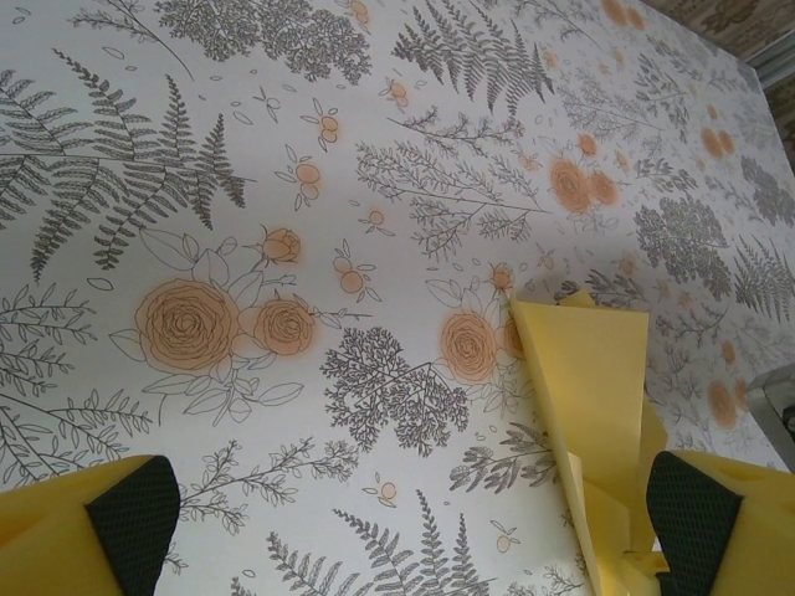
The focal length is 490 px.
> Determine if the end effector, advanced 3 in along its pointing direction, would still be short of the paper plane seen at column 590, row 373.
yes
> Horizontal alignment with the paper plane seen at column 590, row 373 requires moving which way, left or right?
right
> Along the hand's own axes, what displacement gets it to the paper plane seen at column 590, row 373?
4.1 in right, 3.3 in down and 6.1 in forward
